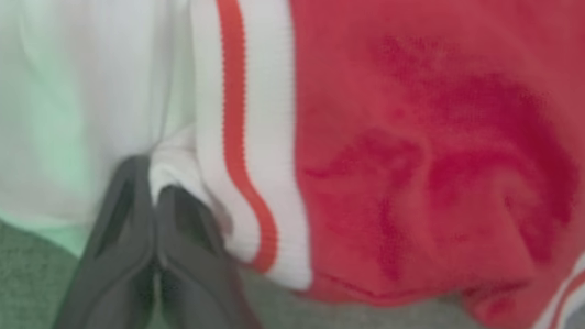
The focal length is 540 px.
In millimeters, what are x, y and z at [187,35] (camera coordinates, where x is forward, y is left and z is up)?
(99, 19, 24)

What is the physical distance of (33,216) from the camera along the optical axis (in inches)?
3.39

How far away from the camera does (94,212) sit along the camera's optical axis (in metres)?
0.088

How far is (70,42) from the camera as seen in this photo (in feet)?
0.276

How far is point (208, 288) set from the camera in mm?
73

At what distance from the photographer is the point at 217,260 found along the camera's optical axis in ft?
0.256

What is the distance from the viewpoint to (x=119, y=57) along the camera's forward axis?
9.1 cm

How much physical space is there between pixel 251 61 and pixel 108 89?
2.7 cm

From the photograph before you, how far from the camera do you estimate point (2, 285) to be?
0.096 meters

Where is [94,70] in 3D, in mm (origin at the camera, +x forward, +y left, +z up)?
(88, 34, 16)

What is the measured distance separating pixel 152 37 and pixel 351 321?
0.244 feet

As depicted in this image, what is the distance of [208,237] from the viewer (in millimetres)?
83

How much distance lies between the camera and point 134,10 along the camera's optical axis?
9.2 centimetres

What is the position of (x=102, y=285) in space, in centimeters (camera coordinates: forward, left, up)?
(7.0, 2.4, -1.6)
